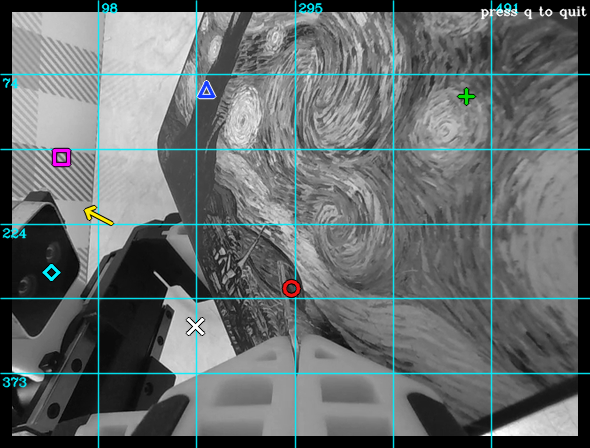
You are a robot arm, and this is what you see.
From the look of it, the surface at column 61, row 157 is 598 mm from the camera.
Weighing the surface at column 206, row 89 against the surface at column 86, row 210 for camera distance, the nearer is the surface at column 206, row 89.
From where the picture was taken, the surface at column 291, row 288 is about 106 mm away.
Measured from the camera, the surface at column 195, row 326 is 305 mm away.
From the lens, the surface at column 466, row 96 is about 68 mm away.
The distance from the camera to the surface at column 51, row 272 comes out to 148 mm.
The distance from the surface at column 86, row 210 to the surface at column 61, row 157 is 103 mm.
